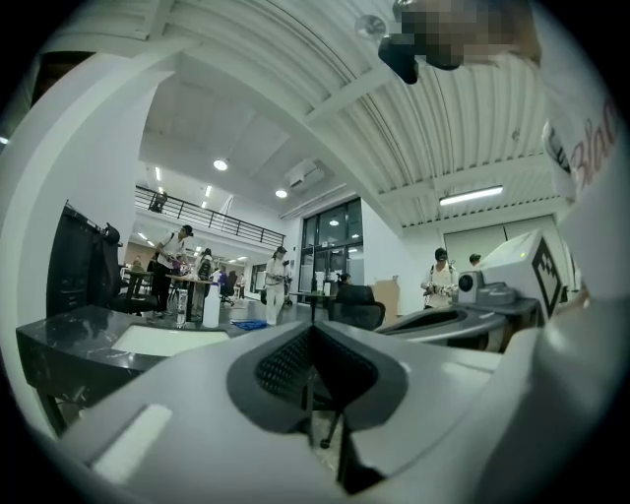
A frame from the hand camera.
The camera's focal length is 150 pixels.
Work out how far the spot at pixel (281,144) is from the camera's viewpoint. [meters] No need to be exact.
4.33 m.
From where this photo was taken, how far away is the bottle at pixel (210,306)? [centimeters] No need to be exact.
60 cm.
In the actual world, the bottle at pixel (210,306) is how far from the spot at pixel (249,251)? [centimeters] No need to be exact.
595 cm.
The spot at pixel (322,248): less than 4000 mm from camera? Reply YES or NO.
NO.
